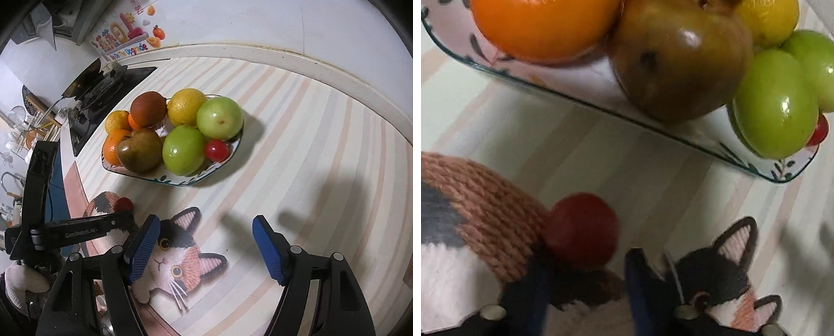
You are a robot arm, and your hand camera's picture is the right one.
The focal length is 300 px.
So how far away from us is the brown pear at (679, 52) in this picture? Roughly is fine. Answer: 94 millimetres
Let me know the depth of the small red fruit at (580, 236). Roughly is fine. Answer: 110 millimetres
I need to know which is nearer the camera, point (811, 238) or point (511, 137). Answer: Point (511, 137)
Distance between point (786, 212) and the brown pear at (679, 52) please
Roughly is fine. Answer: 157 millimetres
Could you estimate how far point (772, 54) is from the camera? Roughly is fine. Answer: 140 millimetres
